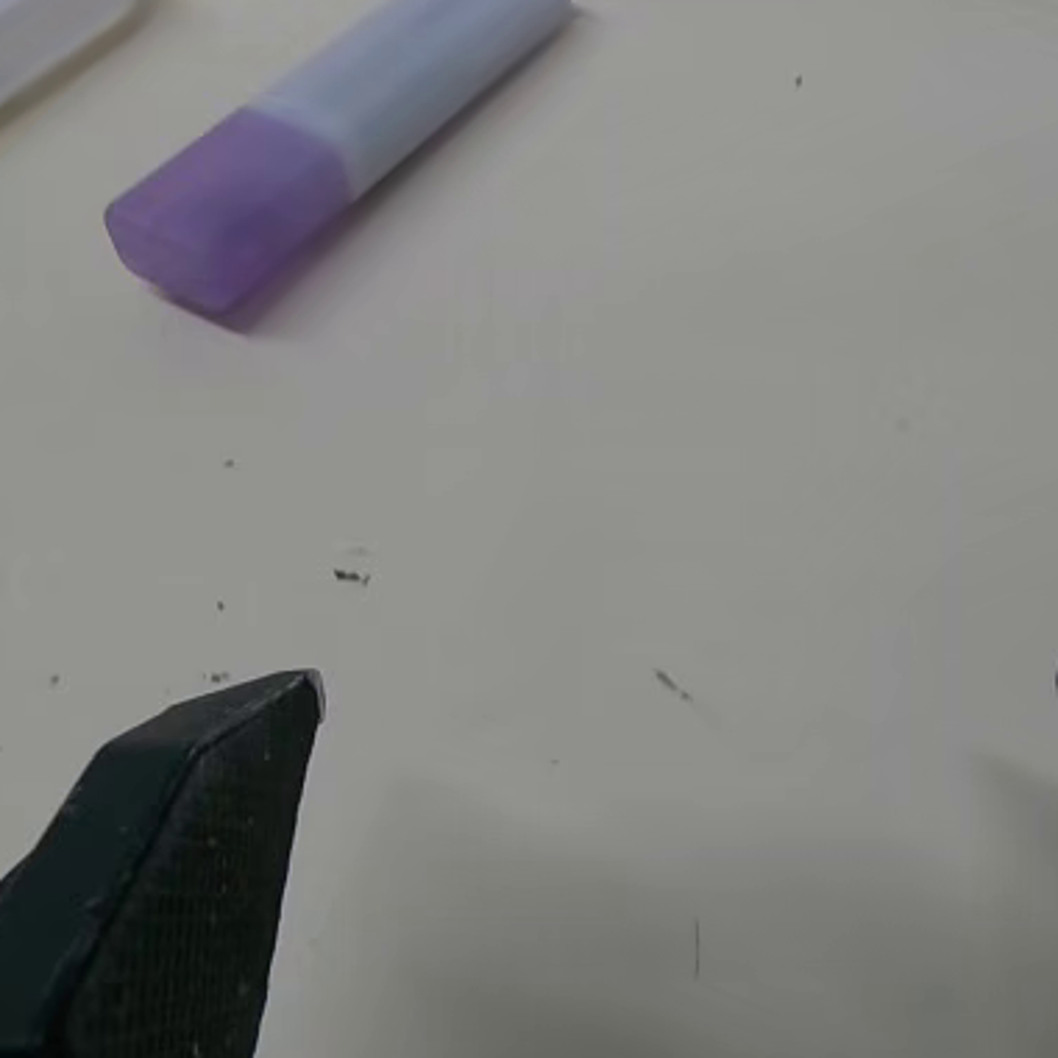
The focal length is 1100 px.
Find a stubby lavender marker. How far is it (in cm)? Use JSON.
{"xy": [229, 207], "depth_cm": 17.7}
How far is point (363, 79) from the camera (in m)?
0.197
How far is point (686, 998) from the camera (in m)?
0.112
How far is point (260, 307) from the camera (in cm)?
18.5
